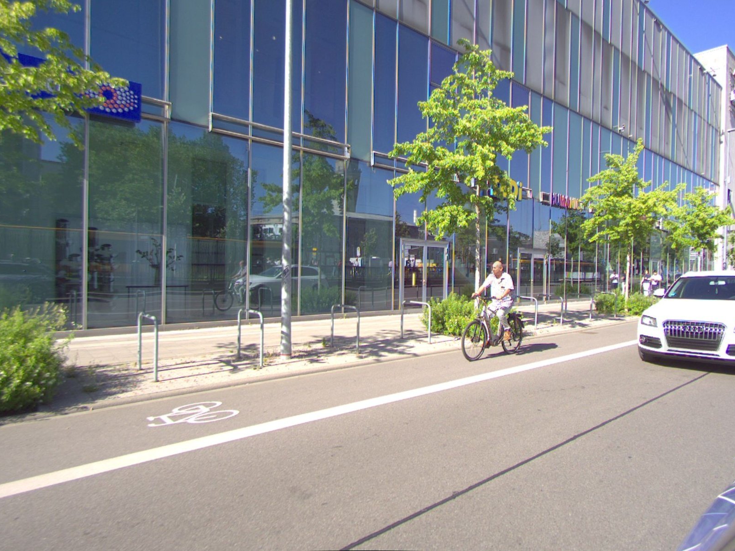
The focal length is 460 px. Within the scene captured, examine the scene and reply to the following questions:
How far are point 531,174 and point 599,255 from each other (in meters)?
7.39

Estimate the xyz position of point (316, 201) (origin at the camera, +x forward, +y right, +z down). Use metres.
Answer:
(15.46, -1.72, -2.42)

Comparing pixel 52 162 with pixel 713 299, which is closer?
pixel 713 299

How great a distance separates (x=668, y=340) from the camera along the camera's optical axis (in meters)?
7.52

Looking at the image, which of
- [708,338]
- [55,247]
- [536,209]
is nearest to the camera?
[708,338]

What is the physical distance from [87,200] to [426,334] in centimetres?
767

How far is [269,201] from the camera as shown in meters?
16.7

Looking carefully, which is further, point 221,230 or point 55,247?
point 221,230

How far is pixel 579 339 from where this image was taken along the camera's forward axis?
10896 mm

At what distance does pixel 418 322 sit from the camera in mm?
12813

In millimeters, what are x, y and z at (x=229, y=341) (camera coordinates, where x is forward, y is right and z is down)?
(9203, -2780, 1276)

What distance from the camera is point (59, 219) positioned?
8.82 meters

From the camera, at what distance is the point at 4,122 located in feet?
17.3

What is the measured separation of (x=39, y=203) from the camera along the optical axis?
28.3 feet

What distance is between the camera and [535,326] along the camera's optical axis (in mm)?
12734

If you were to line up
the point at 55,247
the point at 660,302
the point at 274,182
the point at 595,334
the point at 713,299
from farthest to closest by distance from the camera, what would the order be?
the point at 274,182 > the point at 595,334 > the point at 55,247 > the point at 660,302 > the point at 713,299

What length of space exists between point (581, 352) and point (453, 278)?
773 centimetres

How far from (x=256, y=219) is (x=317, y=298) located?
5.21 metres

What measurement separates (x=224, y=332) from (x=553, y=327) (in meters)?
8.79

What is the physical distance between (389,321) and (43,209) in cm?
828

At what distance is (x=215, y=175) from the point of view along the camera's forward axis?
11.0m

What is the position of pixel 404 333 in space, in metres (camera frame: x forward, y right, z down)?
(10.98, 0.89, 1.34)

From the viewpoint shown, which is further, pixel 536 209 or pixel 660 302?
pixel 536 209
